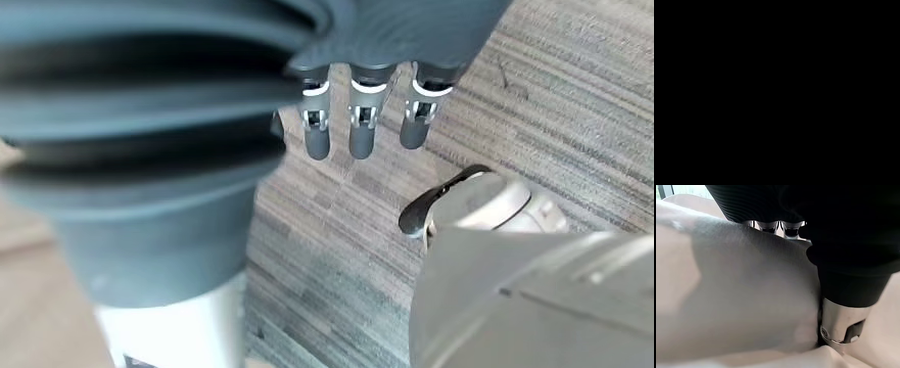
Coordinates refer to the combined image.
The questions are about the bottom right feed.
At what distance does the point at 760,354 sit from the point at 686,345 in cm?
4.9

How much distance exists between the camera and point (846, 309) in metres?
0.078

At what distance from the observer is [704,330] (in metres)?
0.074

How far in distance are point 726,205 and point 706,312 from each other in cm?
7.6

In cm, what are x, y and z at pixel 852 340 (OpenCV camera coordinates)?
(5.8, 4.9, 9.3)

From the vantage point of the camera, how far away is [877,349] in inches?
5.03

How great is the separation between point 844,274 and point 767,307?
5.5cm

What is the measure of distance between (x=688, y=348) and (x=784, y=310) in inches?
2.59

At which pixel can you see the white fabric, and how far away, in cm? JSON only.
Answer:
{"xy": [740, 292], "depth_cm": 8.3}

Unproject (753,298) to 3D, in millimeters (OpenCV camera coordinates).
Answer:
(-20, 13, 84)

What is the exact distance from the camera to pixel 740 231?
0.316 feet

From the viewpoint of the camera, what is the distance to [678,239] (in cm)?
8.6

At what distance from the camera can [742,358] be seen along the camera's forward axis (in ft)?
0.275

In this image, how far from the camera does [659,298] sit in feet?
0.235

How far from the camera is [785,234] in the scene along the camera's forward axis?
0.137 metres
